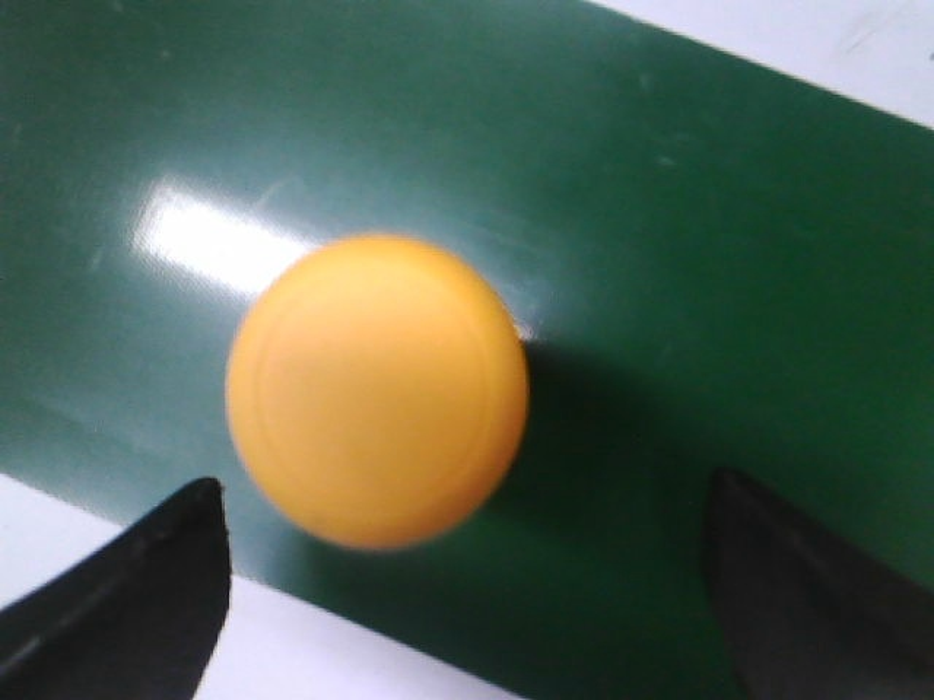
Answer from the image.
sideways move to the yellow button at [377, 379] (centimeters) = left by 1.4
